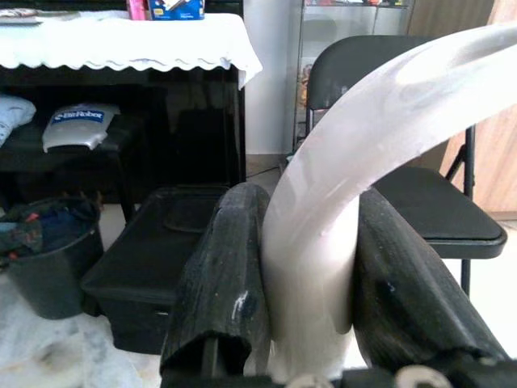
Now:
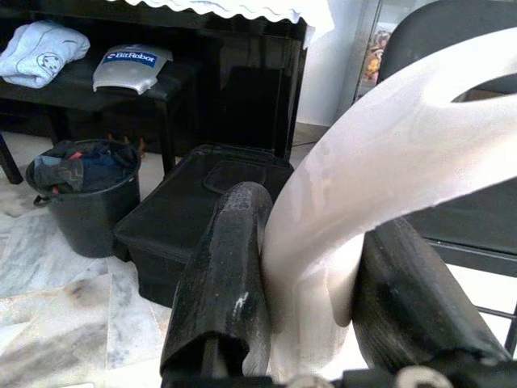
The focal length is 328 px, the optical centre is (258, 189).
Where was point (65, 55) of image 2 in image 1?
[11, 121]
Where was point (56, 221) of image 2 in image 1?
[17, 287]
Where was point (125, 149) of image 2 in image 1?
[83, 204]
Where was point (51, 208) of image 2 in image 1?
[10, 276]
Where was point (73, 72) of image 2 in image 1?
[21, 136]
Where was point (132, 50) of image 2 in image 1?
[79, 109]
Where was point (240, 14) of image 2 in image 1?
[177, 67]
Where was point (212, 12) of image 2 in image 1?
[151, 68]
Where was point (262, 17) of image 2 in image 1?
[198, 67]
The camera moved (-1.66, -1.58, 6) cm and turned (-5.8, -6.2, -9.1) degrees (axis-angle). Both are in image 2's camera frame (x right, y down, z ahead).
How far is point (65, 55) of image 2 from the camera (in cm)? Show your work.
Match in image 1: (11, 121)
Lens distortion: small
Without the rotation = (11, 121) rotated by (5.8, 6.2, 9.1) degrees = (71, 57)
Shift in x = 71 - 65 = 6 px, too small to triangulate
Depth ≈ 91.5 cm
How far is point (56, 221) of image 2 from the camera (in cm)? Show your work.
Match in image 1: (17, 287)
Lens distortion: small
Without the rotation = (17, 287) rotated by (5.8, 6.2, 9.1) degrees = (63, 214)
Shift in x = 63 - 56 = 7 px, too small to triangulate
Depth ≈ 89.5 cm
